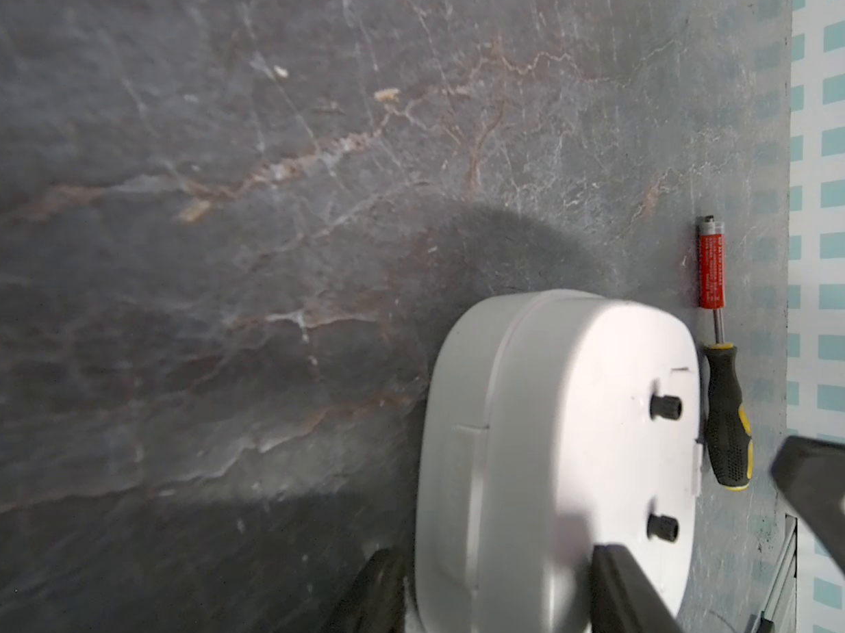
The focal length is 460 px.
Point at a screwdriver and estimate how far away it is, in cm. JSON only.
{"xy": [727, 433], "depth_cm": 27.9}
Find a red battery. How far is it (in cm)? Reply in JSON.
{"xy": [709, 228], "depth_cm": 27.0}
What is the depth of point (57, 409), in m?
0.063
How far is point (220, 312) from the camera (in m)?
0.078
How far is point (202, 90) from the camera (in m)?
0.075
